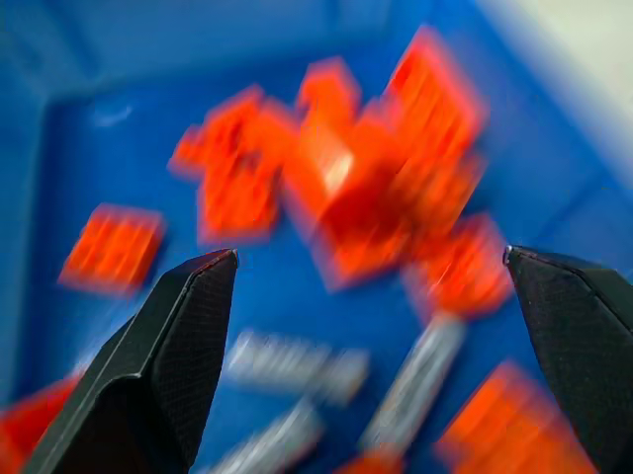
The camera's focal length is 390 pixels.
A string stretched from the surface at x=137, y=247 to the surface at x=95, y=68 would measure 11.7 cm.
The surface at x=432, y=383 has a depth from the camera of 13.1 cm.
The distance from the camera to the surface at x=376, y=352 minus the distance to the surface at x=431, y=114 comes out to -3.6 cm.
